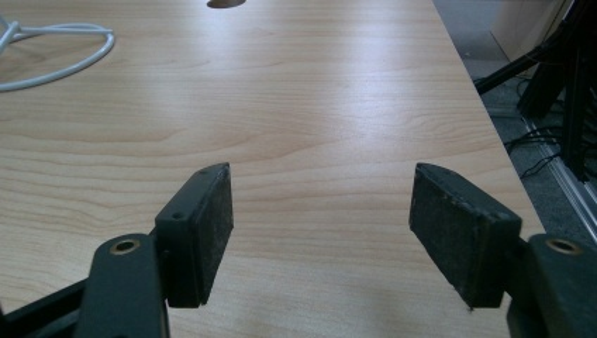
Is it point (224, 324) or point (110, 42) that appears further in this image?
point (110, 42)

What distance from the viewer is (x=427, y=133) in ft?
0.634

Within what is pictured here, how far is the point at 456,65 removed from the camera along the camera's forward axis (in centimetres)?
24.9

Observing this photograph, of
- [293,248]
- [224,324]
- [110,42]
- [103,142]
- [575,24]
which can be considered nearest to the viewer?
[224,324]

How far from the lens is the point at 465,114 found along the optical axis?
0.671 ft

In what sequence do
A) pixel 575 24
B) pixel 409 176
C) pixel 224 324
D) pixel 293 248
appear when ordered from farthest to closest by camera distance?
pixel 575 24
pixel 409 176
pixel 293 248
pixel 224 324

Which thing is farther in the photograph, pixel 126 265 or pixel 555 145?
pixel 555 145

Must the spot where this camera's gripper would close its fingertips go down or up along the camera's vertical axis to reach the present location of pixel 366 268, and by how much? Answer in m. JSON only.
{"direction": "down", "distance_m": 0.037}

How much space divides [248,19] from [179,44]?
0.086 m

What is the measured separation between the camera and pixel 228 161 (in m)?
0.182

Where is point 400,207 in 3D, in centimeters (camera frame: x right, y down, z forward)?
(5.2, 2.0, 15.5)

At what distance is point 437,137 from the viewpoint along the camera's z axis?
190 mm

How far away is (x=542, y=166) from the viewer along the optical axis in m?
1.073

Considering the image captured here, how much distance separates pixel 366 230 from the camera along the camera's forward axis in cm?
14.6

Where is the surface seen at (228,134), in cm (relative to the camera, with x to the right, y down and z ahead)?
(-4.5, -2.2, 19.9)

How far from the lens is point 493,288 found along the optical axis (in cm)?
7.0

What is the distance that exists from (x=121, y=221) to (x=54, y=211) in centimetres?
4.0

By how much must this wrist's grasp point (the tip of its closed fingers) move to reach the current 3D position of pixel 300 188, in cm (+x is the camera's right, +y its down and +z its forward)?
(-0.7, 0.4, 5.3)

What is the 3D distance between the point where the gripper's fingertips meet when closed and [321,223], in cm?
4.3

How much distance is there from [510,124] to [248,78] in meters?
1.360

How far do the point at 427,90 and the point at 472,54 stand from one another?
1719 mm

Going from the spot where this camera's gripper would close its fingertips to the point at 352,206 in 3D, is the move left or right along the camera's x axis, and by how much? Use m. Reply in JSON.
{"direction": "right", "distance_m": 0.019}

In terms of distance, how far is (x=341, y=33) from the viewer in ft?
0.990

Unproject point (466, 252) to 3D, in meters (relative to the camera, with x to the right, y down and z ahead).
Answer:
(0.040, 0.020, 0.073)

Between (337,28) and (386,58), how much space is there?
0.075m

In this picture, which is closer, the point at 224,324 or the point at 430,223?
the point at 430,223

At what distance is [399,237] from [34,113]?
0.269 m
